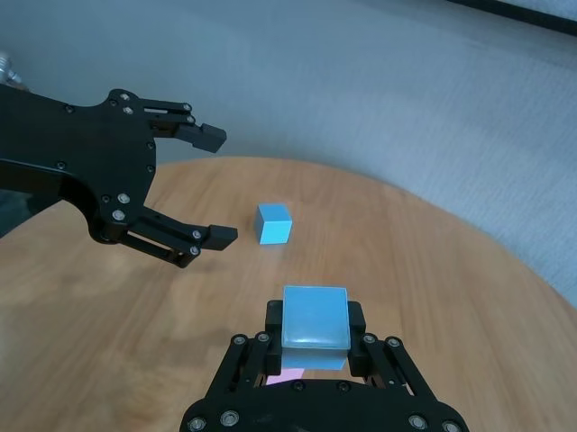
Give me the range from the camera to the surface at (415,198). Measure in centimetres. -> approximately 51.5 centimetres
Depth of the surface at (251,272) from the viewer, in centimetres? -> approximately 33.7 centimetres
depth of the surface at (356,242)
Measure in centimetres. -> approximately 40.7 centimetres
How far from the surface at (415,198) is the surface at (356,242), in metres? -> approximately 0.161 metres
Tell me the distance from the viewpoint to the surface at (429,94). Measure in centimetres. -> approximately 45.9 centimetres
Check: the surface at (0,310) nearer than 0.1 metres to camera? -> no
